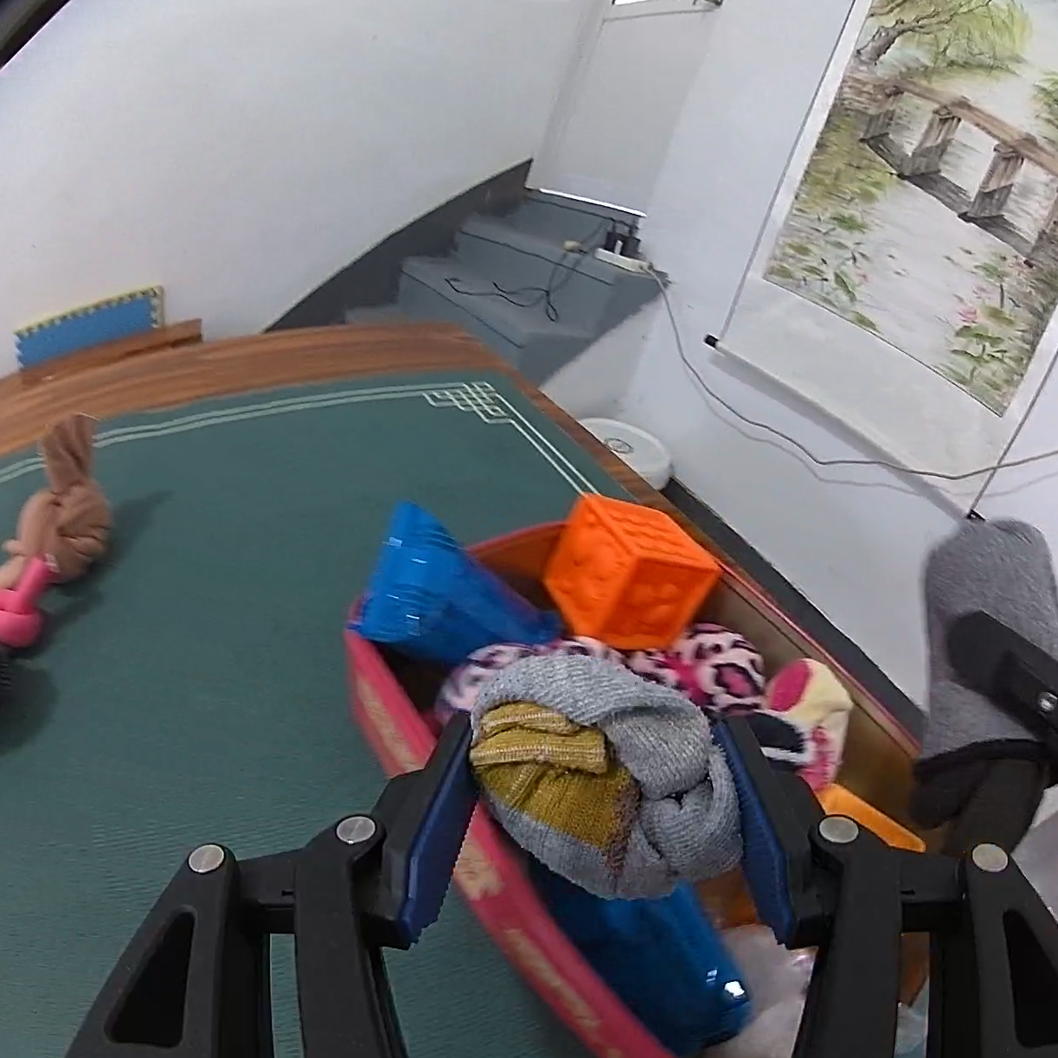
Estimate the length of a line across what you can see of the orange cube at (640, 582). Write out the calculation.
Real size: about 7.4 cm
Edges: (557, 544), (698, 609)
Apparent size = sqrt((698 - 557)^2 + (609 - 544)^2) = 155 px
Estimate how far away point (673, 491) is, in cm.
153.8
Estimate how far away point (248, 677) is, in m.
0.21
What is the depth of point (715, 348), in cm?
126.7
